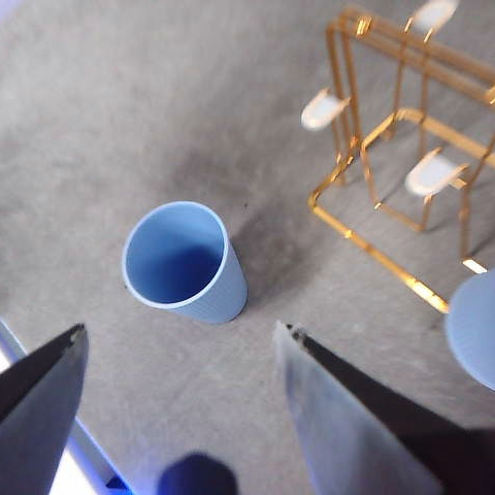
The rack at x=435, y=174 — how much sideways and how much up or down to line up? 13.4 cm to the right, 1.6 cm up
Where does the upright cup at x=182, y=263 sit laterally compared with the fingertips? 0.8 cm to the left
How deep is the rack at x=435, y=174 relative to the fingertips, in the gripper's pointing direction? 13.7 cm
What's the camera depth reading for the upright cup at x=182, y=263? 41.6 cm
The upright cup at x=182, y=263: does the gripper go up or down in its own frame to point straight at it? down
